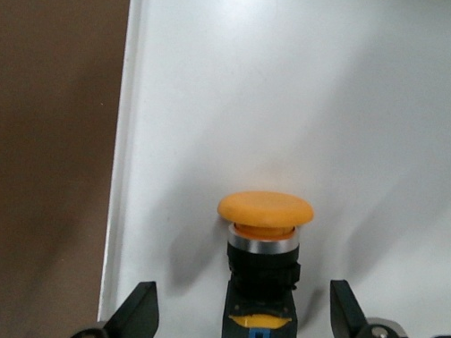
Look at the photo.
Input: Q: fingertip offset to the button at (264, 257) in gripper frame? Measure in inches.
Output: right 0.4 in; up 1.0 in; back 0.9 in
